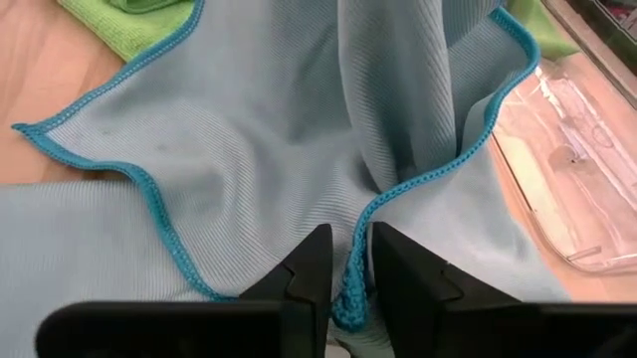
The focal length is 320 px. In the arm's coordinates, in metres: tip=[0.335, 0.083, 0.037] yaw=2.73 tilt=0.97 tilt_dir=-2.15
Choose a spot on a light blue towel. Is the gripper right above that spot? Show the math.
Light blue towel: pixel (300, 117)
Where the gripper would land: (351, 235)
Error right in the picture ≈ -0.017 m
Error up in the picture ≈ 0.068 m
Picture right, in the arm's axes = (cos(yaw), sin(yaw)) = (cos(2.73), sin(2.73)) = (-0.916, 0.400)
Picture up, in the arm's axes = (-sin(yaw), cos(yaw)) = (-0.400, -0.916)
Move = error right · picture right + error up · picture up = -0.017 · (-0.916, 0.400) + 0.068 · (-0.400, -0.916) = (-0.012, -0.069) m
Target = tip + move = (0.335, 0.083) + (-0.012, -0.069) = (0.323, 0.014) m
Length of the move = √((-0.012)² + (-0.069)²) = 0.070 m
Lined up (within 0.02 m)? 0.070 ≥ 0.02, so no
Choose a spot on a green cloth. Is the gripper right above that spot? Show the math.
Green cloth: pixel (131, 23)
Where the gripper would land: (351, 235)
Error right in the picture ≈ -0.118 m
Error up in the picture ≈ 0.138 m
Picture right, in the arm's axes = (cos(yaw), sin(yaw)) = (cos(2.73), sin(2.73)) = (-0.916, 0.400)
Picture up, in the arm's axes = (-sin(yaw), cos(yaw)) = (-0.400, -0.916)
Move = error right · picture right + error up · picture up = -0.118 · (-0.916, 0.400) + 0.138 · (-0.400, -0.916) = (0.053, -0.174) m
Target = tip + move = (0.335, 0.083) + (0.053, -0.174) = (0.388, -0.091) m
Length of the move = √(0.053² + (-0.174)²) = 0.182 m
Lined up (within 0.02 m)? 0.182 ≥ 0.02, so no
